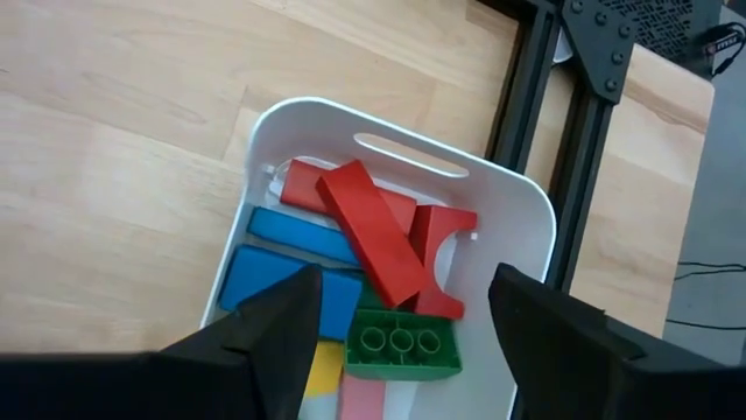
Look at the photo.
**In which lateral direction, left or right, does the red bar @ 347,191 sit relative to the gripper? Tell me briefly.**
Measured against the claw, the red bar @ 347,191 lies left.

